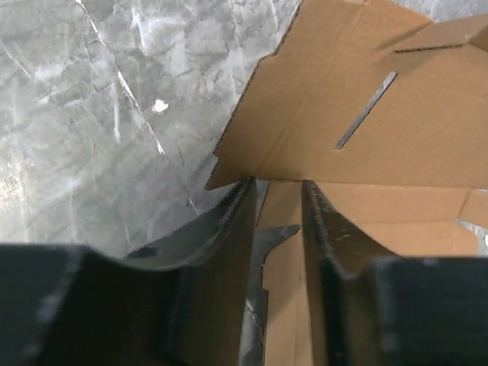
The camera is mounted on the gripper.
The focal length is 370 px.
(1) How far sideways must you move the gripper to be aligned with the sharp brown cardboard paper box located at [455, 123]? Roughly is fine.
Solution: Right by 0.08 m
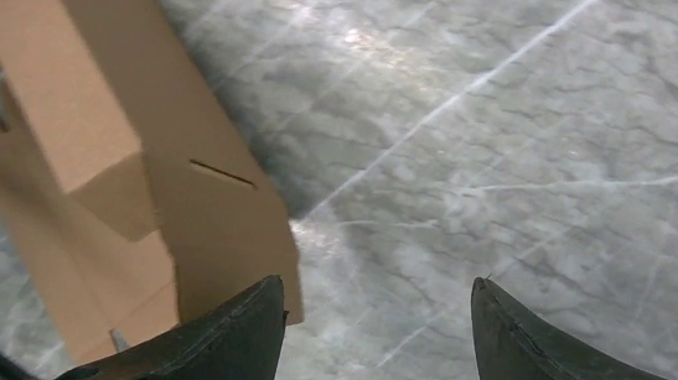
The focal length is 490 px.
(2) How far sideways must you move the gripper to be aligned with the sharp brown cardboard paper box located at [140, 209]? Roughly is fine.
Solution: Left by 0.07 m
